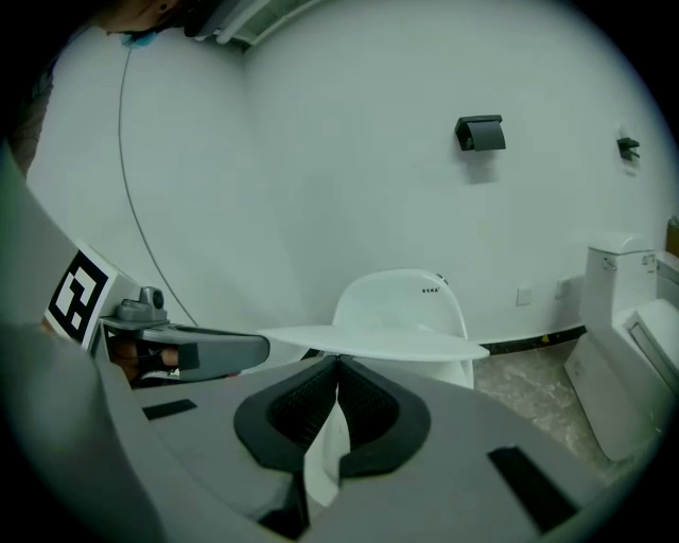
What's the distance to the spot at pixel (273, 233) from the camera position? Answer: 922 millimeters
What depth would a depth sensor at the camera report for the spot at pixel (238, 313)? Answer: 679 millimeters
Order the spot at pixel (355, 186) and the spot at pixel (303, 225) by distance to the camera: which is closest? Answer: the spot at pixel (355, 186)
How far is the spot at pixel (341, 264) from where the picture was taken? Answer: 862 millimeters
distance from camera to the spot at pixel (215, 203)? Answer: 620 millimeters
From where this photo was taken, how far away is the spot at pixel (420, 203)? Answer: 604 millimeters
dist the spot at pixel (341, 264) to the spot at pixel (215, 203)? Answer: 710 millimeters
